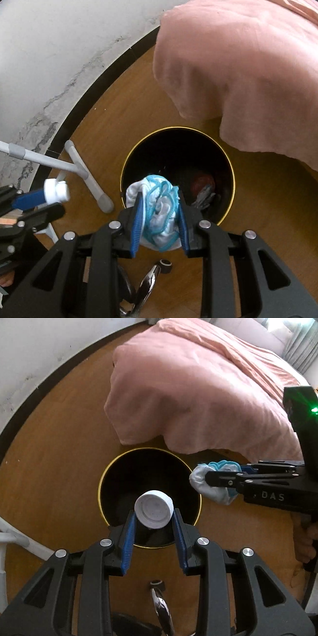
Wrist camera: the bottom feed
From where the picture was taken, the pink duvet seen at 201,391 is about 256mm away.
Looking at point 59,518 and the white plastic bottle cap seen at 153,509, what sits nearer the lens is the white plastic bottle cap seen at 153,509.
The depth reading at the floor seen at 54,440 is 552mm.
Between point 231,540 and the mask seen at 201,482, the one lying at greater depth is point 231,540.
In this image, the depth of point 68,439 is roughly 574mm.
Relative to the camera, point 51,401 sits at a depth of 615mm.
